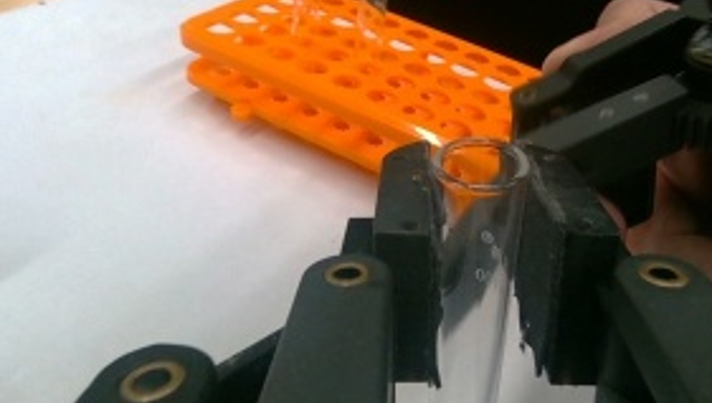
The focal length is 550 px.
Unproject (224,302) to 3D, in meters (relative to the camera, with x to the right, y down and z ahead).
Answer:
(-0.056, 0.044, 0.249)

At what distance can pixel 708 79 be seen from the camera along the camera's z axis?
12.8 cm

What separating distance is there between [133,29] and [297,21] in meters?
0.162

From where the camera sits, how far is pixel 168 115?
34.4 cm

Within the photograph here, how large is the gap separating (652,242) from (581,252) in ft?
0.398

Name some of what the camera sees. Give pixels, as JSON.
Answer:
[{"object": "clear glass test tube", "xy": [475, 259]}]

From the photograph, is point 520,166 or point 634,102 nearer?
point 520,166

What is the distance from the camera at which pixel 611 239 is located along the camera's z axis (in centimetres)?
7.4

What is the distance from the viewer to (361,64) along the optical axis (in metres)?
0.325

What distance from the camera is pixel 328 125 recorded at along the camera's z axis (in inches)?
12.67

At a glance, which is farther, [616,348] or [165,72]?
[165,72]

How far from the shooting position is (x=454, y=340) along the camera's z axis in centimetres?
9.5

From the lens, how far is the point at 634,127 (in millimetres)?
131

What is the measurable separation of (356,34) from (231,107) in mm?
92

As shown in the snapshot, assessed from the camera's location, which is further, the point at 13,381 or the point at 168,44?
the point at 168,44

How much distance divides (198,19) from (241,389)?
0.313 m

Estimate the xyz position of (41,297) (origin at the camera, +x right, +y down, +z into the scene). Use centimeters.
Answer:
(-12.7, 3.9, 24.0)

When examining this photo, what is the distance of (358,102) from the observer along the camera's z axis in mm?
294
